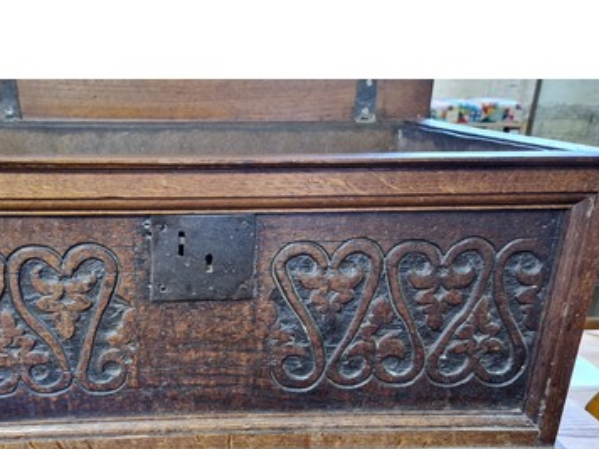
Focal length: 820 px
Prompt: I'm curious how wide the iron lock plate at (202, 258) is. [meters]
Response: ~0.090 m

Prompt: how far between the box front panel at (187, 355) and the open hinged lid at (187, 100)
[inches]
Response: ~19.0 in

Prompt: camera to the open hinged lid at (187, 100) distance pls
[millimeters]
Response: ~1102 mm

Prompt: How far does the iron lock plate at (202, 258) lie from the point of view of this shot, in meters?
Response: ~0.710 m

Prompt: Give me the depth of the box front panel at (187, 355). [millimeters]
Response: ~746 mm

